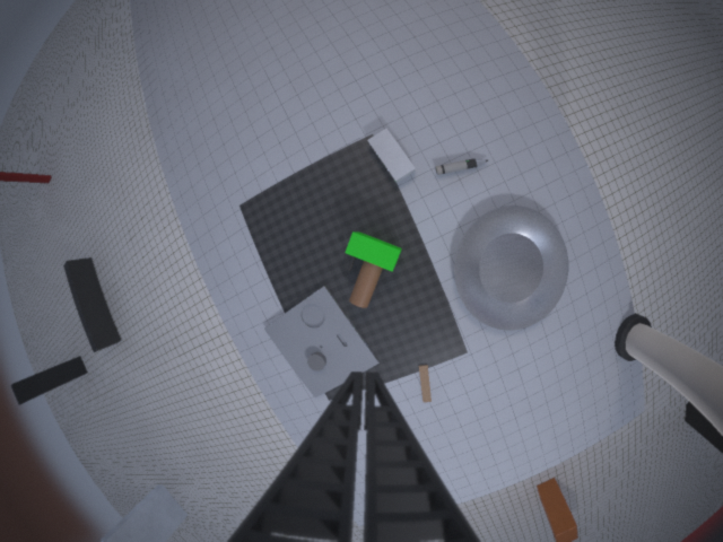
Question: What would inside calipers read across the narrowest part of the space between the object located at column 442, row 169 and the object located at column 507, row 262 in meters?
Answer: 0.07 m.

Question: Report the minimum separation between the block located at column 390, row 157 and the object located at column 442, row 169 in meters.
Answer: 0.03 m.

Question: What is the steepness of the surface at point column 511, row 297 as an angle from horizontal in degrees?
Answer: 1°.

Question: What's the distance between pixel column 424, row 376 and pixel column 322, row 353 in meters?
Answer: 0.18 m.

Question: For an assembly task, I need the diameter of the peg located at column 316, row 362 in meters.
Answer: 0.03 m.

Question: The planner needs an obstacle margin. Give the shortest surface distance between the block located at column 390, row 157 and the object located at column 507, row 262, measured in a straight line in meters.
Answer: 0.12 m.

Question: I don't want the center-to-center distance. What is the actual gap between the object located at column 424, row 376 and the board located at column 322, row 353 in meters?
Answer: 0.07 m.

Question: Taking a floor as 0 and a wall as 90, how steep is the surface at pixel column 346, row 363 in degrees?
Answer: 0°.

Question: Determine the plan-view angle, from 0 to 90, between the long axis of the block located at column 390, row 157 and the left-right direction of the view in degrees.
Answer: 57°.

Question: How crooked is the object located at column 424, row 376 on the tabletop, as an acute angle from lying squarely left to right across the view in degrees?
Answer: 80°.

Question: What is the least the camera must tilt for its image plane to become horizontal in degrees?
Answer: 12°.

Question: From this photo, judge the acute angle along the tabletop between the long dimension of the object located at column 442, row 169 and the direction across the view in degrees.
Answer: 13°.

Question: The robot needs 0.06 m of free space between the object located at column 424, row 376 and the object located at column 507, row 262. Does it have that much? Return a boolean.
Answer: True

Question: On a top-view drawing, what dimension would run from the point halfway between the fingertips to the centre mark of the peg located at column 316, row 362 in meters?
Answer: 0.21 m.

